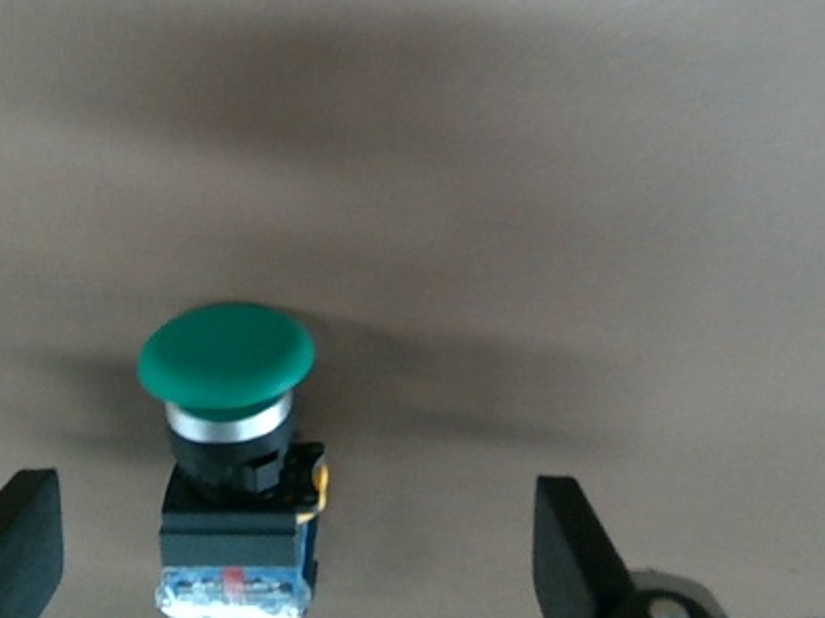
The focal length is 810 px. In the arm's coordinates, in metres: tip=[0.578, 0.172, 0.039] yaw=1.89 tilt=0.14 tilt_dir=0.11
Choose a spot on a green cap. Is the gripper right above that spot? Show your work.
Green cap: at (224, 355)
Going straight down, the gripper lands at: (319, 388)
Gap right in the picture ≈ -0.019 m
Gap up in the picture ≈ 0.021 m
Picture right, in the arm's axes = (cos(yaw), sin(yaw)) = (cos(1.89), sin(1.89)) = (-0.314, 0.949)
Picture up, in the arm's axes = (-sin(yaw), cos(yaw)) = (-0.949, -0.314)
Move = gap right · picture right + gap up · picture up = -0.019 · (-0.314, 0.949) + 0.021 · (-0.949, -0.314) = (-0.014, -0.025) m
Goal = tip + move = (0.578, 0.172) + (-0.014, -0.025) = (0.564, 0.147) m
Length of the move = √((-0.014)² + (-0.025)²) = 0.029 m
Lined up (within 0.02 m)? 0.029 ≥ 0.02, so no
